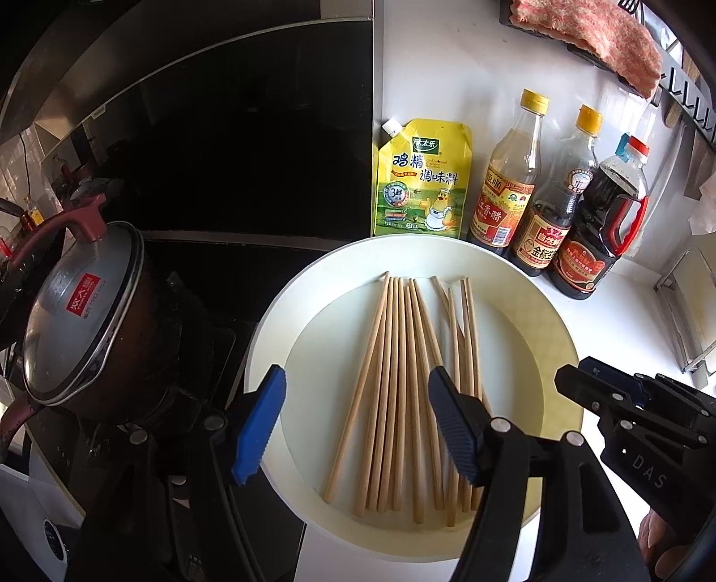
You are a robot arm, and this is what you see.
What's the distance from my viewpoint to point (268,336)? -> 21.8 cm.
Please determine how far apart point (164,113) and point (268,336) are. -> 33.2 cm.
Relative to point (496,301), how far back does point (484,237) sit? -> 5.0 cm.
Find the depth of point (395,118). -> 29.4 cm.
